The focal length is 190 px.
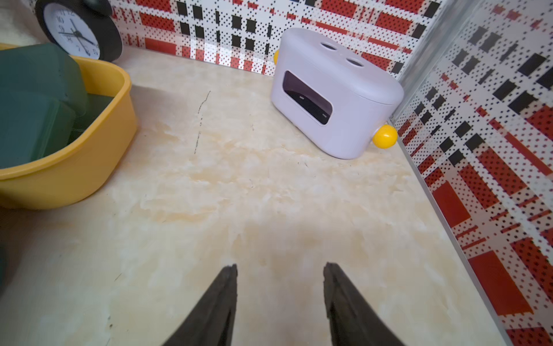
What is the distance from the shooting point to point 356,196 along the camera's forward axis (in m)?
0.270

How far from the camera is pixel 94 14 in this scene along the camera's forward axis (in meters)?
0.286

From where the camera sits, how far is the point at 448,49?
37.0 centimetres

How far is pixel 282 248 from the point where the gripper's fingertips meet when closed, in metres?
0.112

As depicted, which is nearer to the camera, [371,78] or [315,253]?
[315,253]

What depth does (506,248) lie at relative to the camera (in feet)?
0.848

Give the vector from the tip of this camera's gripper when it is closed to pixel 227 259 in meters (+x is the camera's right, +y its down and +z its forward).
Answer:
(-0.049, 0.029, 0.091)

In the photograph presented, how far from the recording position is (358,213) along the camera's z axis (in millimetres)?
252

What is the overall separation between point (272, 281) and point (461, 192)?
34.7cm

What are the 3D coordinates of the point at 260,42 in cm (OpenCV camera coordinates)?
(-4.0, -26.9, 43.9)

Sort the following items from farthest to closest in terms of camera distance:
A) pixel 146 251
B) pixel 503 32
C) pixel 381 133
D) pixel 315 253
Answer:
pixel 503 32 → pixel 381 133 → pixel 315 253 → pixel 146 251

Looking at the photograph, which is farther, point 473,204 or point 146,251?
point 473,204

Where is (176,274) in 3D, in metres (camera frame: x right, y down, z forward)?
(-0.088, 0.085, 0.168)

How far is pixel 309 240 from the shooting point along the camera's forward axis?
0.709ft

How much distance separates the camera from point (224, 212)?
215mm

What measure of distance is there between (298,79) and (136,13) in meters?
0.391

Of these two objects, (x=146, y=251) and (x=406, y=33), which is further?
(x=406, y=33)

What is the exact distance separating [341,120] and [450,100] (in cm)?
25.8

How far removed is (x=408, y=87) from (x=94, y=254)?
1.949ft

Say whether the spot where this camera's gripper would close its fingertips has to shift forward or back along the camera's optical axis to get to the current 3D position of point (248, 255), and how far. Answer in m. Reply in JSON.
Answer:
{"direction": "forward", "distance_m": 0.098}

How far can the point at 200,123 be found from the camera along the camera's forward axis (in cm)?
29.8

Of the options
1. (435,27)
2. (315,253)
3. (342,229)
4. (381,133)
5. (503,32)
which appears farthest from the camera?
(435,27)

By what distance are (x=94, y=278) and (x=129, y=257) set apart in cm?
2.4

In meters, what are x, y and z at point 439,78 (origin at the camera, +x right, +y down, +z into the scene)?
(0.318, -0.167, 0.381)

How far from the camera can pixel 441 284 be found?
0.216 metres

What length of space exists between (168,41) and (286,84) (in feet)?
1.080

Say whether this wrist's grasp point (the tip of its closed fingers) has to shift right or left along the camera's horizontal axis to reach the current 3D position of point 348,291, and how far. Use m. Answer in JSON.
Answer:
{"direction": "right", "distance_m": 0.026}
